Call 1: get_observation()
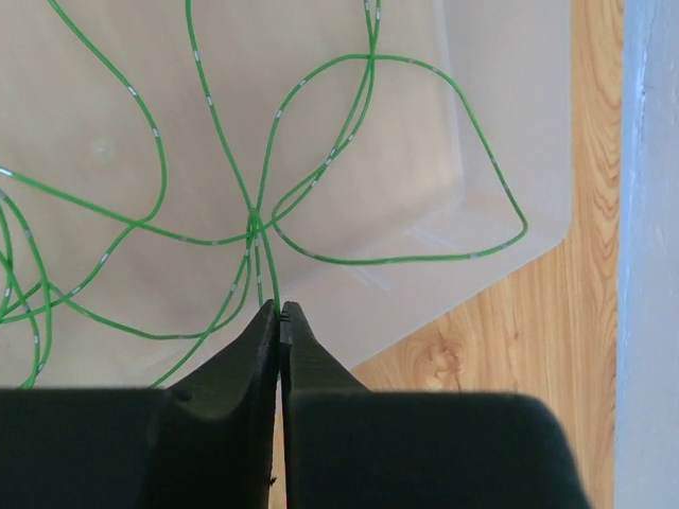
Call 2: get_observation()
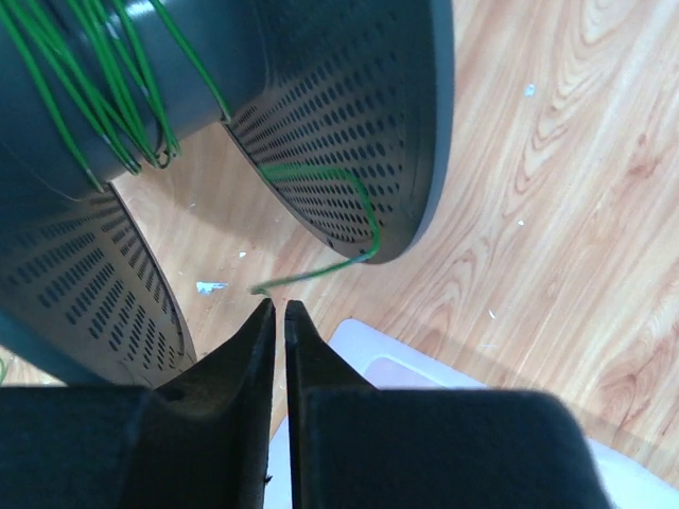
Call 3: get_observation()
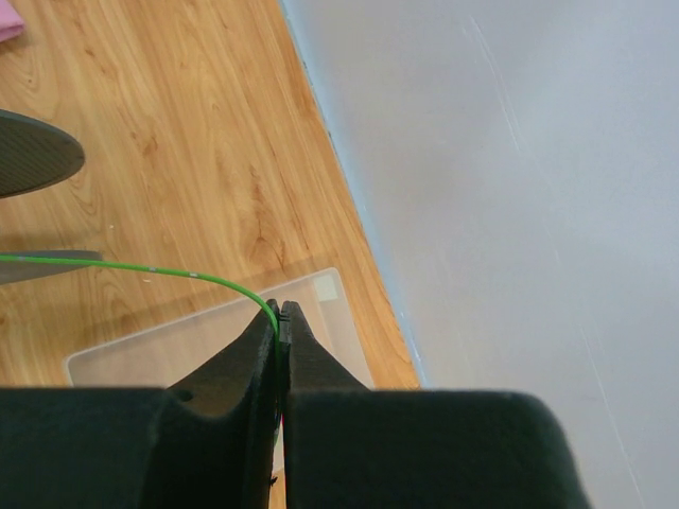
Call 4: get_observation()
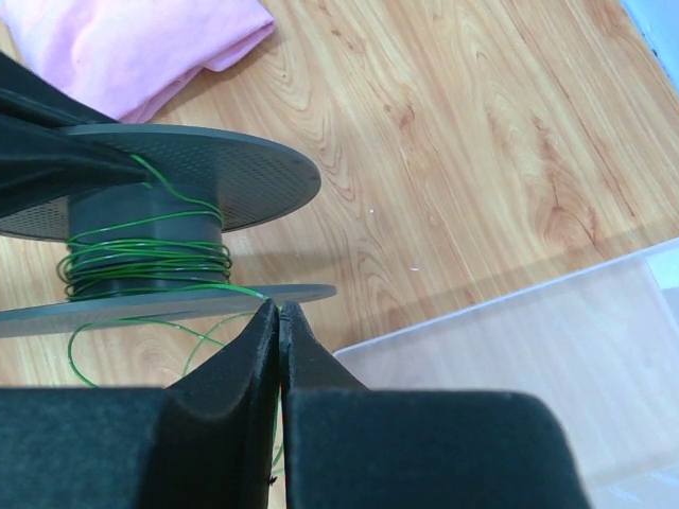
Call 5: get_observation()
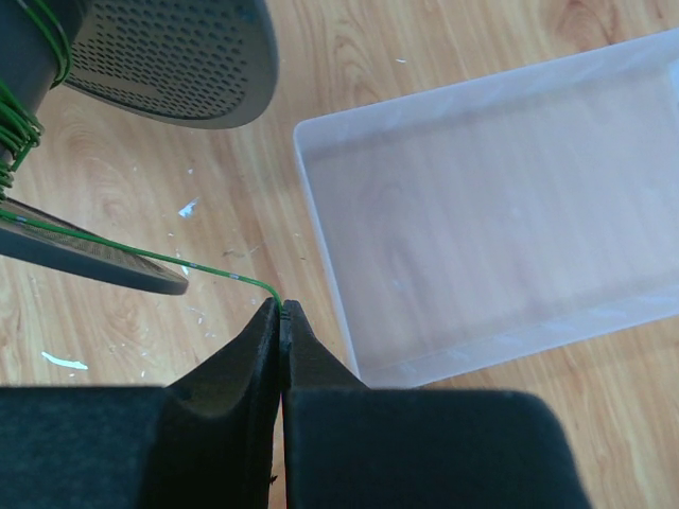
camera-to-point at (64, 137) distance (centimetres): 31.3
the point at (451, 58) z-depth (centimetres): 34.5
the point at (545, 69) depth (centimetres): 30.7
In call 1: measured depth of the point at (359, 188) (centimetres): 19.6
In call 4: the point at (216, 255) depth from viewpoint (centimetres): 23.1
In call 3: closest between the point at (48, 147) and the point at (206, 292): point at (48, 147)
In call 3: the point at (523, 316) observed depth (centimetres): 50.6
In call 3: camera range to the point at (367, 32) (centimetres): 54.6
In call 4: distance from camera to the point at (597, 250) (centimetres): 41.8
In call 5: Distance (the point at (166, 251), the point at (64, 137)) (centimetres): 11.2
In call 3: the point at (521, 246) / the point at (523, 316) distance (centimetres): 7.9
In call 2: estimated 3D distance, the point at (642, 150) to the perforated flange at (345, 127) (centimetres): 31.0
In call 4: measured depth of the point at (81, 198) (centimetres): 20.7
